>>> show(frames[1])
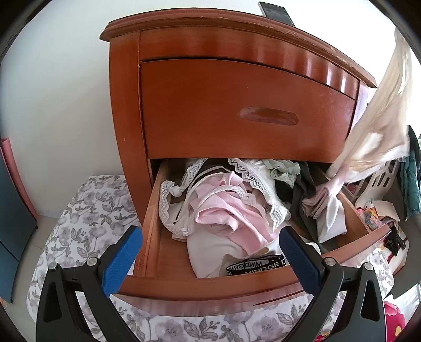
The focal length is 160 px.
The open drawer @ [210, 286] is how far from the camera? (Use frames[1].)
11 cm
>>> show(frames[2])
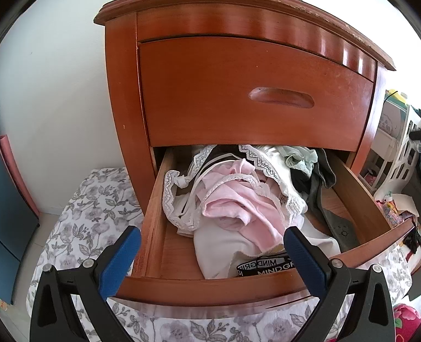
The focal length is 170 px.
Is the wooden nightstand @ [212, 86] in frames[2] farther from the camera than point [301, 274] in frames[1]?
yes
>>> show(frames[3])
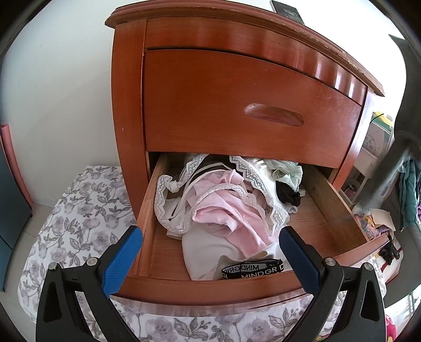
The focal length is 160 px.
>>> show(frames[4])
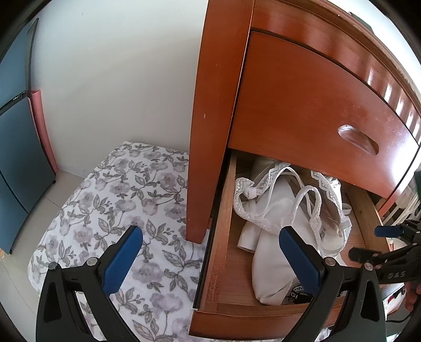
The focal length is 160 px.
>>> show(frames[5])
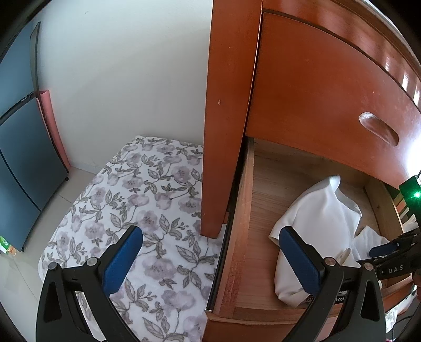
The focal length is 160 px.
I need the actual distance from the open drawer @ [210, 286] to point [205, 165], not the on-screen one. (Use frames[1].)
20 cm
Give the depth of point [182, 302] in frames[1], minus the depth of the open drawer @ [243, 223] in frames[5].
-4 cm
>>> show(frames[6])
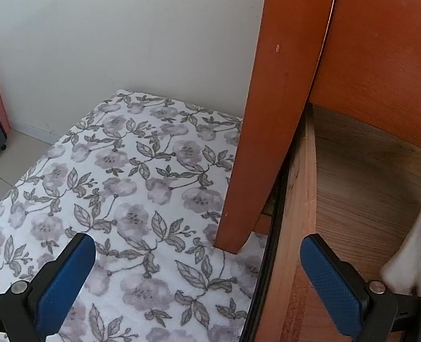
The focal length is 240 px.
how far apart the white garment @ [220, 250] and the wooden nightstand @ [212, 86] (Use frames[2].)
20 cm
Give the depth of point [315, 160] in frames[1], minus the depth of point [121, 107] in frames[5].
-34 cm
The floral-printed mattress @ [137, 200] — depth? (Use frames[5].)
43 cm
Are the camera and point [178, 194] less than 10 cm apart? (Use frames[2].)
no
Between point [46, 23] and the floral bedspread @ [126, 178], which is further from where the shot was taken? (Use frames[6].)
point [46, 23]
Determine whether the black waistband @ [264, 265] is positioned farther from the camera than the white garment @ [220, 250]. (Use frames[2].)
no
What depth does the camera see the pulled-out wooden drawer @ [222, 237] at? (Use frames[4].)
15 cm
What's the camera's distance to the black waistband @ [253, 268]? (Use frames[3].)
16 cm
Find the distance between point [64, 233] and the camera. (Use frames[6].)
35 cm
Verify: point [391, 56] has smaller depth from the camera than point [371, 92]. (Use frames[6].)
yes
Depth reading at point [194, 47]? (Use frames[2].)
16 cm
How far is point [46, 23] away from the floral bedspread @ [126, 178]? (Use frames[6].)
68 cm
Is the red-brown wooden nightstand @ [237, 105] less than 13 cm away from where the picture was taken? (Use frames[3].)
no
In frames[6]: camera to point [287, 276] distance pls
13 cm
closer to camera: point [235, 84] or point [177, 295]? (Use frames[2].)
point [177, 295]
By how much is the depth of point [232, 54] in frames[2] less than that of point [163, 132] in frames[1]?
6 cm
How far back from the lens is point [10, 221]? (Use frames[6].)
35 cm
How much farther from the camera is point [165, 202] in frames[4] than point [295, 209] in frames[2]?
29 cm
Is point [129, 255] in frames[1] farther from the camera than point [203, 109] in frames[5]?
no
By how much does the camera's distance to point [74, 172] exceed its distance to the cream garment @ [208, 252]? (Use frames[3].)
48 cm
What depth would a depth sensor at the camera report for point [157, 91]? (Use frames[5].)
53 cm
